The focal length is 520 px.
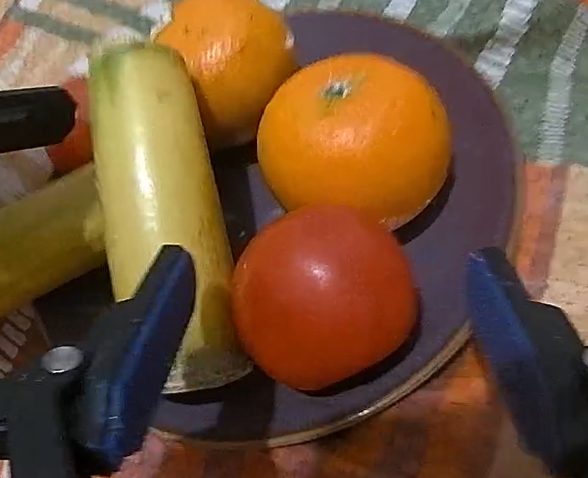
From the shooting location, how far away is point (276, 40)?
185mm

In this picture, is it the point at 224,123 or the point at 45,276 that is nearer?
the point at 45,276

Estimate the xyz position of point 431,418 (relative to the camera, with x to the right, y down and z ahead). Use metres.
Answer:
(0.036, 0.051, 0.134)

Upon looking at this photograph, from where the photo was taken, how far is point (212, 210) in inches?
5.98

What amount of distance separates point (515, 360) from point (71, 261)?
0.480ft

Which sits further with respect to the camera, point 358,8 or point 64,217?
point 358,8

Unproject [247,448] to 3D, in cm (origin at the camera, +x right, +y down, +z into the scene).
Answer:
(-1.4, 6.1, 14.2)

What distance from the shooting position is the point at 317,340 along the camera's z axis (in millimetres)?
117

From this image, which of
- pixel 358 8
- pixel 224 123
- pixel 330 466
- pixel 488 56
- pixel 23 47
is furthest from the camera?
pixel 23 47

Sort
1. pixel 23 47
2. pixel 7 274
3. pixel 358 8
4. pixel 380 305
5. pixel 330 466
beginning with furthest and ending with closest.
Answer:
1. pixel 23 47
2. pixel 358 8
3. pixel 7 274
4. pixel 330 466
5. pixel 380 305

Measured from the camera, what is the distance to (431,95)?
6.07 inches

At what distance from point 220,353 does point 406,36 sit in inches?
5.83

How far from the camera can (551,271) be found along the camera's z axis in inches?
6.15

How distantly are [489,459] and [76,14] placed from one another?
32.7cm

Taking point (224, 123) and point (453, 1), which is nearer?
point (224, 123)

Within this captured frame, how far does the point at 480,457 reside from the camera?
0.121m

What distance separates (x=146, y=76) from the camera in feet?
0.494

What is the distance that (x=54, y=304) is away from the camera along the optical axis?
181 mm

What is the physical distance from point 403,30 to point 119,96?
125 mm

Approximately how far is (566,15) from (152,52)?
0.643 feet

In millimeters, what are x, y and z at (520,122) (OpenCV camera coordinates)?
(92, -45, 191)

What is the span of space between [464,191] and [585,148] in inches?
2.19

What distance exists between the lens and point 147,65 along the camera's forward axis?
15.1cm
